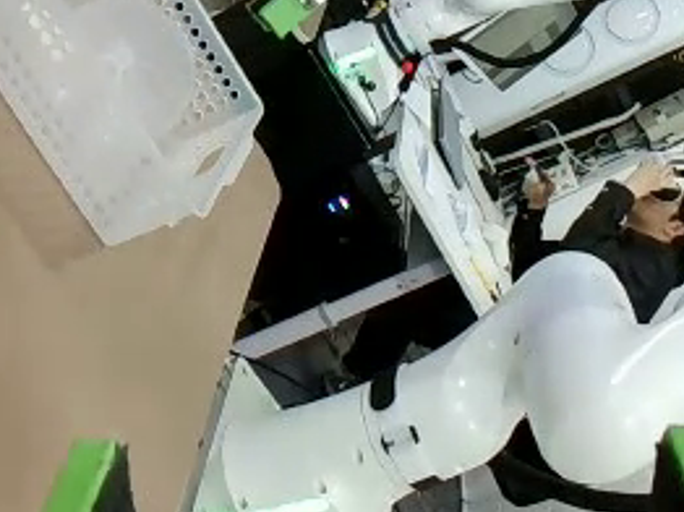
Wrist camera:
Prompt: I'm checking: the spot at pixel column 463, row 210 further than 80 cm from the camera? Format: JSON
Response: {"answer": true}

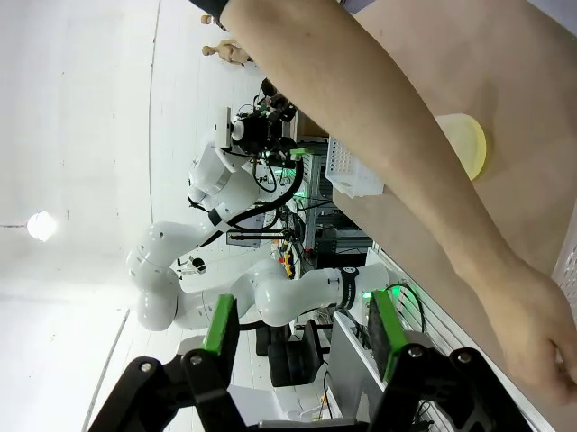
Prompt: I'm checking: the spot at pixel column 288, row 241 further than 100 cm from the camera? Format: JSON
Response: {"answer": true}

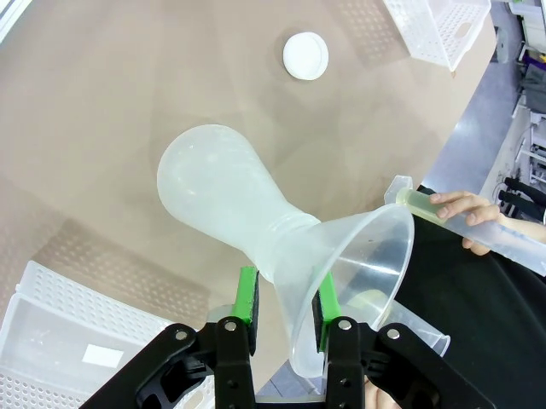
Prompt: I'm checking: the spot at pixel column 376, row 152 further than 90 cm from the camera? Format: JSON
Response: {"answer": false}

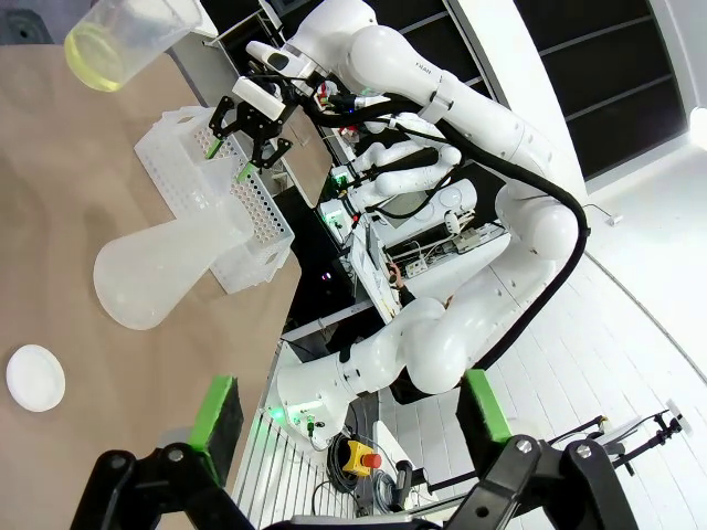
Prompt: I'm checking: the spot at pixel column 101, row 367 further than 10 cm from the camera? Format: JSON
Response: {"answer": true}

